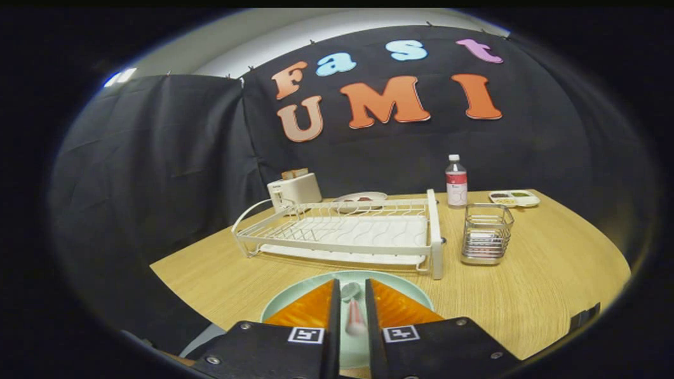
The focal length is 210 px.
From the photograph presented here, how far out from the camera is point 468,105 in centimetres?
61.9

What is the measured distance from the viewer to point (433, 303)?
8.75 inches

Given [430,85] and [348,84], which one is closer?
[430,85]

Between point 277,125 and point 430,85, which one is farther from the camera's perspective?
point 277,125

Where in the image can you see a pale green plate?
(406,285)

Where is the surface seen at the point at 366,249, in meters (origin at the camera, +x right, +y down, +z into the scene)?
(0.046, 0.105, 0.304)

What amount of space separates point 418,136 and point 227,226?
1090 millimetres

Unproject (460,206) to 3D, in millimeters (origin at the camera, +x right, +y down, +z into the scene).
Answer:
(362, 47, 532)

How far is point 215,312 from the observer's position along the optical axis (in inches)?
10.03

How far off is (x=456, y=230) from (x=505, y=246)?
0.569 ft

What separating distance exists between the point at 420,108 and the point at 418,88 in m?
0.098

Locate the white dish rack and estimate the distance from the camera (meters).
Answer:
[345, 235], 0.502 meters

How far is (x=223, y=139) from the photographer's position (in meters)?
1.022

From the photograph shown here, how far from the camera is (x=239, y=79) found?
1065 mm

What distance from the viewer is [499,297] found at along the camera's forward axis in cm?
18.1

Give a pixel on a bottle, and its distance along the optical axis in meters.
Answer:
(457, 183), 0.518 meters

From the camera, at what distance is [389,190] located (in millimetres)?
862

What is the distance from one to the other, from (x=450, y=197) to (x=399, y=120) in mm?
411

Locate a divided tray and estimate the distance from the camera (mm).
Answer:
(513, 197), 484 mm

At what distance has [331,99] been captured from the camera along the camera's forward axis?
34.14 inches

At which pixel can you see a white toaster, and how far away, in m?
(294, 190), 0.724 m

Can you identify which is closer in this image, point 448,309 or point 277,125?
point 448,309

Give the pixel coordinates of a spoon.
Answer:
[354, 313]
